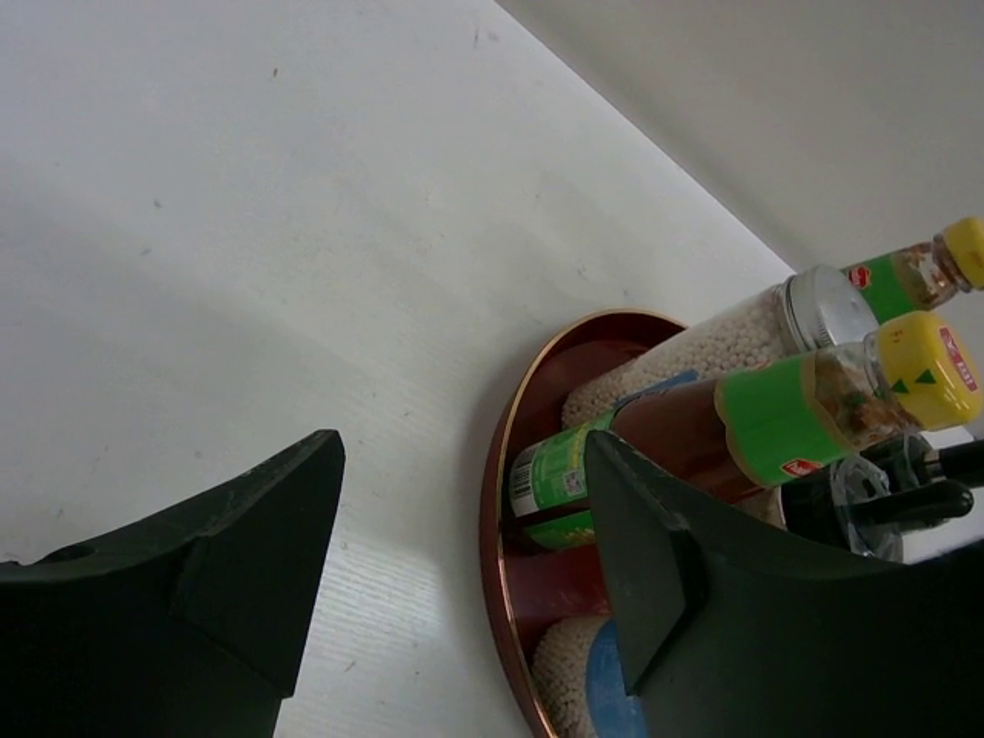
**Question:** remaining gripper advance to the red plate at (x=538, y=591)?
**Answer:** 0.022 m

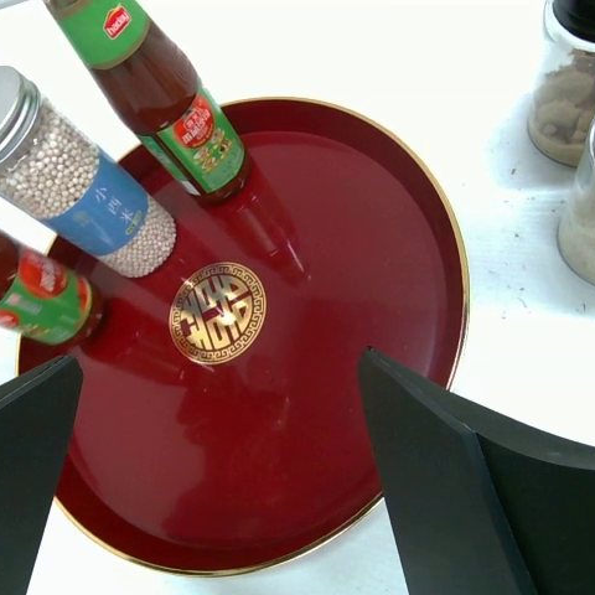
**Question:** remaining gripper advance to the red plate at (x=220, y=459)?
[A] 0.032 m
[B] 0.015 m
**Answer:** A

